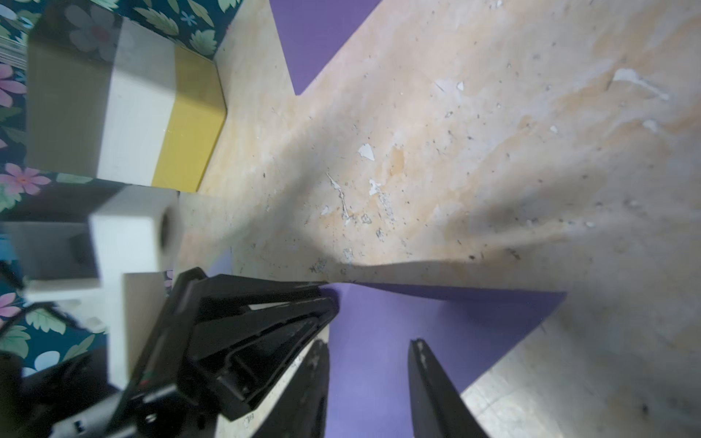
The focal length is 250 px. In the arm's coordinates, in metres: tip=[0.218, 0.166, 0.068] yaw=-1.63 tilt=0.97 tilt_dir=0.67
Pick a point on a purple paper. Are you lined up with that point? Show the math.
Purple paper: at (317, 25)
Where the gripper would land if lowered straight down: (432, 329)
Error right in the picture ≈ -0.077 m
Error up in the picture ≈ 0.218 m
Picture right, in the arm's axes = (cos(yaw), sin(yaw)) = (cos(-1.63), sin(-1.63)) = (-0.059, -0.998)
Picture up, in the arm's axes = (-sin(yaw), cos(yaw)) = (0.998, -0.059)
Move = error right * picture right + error up * picture up = -0.077 * (-0.059, -0.998) + 0.218 * (0.998, -0.059) = (0.222, 0.064) m
Goal = tip + move = (0.218, 0.166) + (0.222, 0.064) = (0.440, 0.230) m
Length of the move = sqrt(0.222^2 + 0.064^2) = 0.231 m
Lined up (within 0.02 m)? 0.231 >= 0.02, so no
